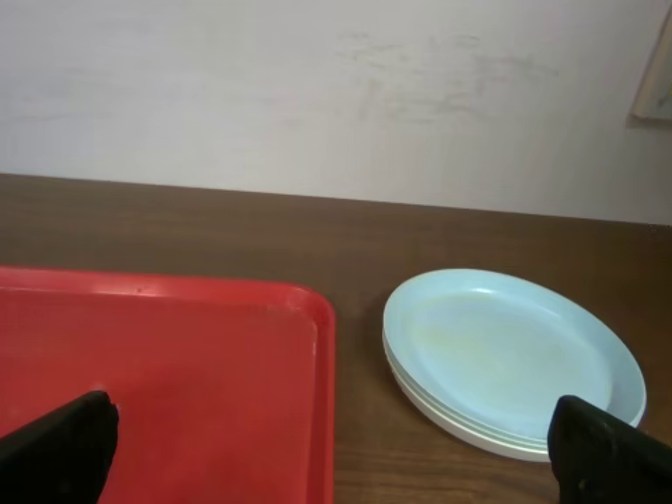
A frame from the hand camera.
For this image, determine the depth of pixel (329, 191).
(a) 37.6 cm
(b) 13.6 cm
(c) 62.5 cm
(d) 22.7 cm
c
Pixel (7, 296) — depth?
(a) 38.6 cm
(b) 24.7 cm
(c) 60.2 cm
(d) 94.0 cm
a
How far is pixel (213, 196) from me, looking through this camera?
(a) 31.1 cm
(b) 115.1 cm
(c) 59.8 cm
c
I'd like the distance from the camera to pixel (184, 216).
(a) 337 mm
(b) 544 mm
b
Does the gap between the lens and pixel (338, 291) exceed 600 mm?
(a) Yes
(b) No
b
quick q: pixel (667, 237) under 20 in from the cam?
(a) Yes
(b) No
b
